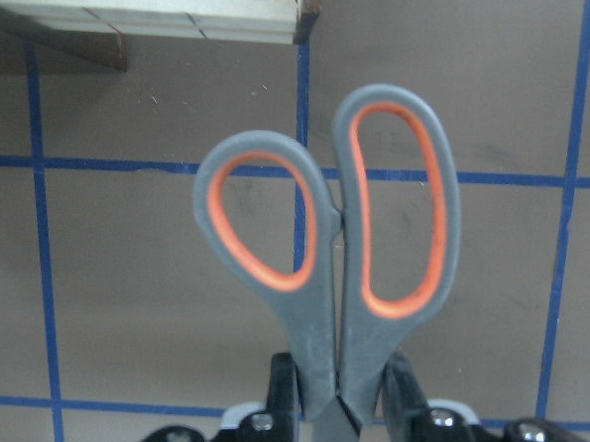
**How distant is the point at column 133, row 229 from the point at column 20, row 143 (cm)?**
About 12.7 cm apart.

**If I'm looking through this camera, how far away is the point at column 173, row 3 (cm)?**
Its depth is about 24.0 cm.

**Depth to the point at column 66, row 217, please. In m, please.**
0.431 m from the camera.

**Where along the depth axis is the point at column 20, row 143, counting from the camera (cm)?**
42.1 cm or so.

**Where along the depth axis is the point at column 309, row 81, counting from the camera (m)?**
The camera is 0.399 m from the point at column 309, row 81.

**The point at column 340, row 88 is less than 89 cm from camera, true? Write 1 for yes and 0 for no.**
1

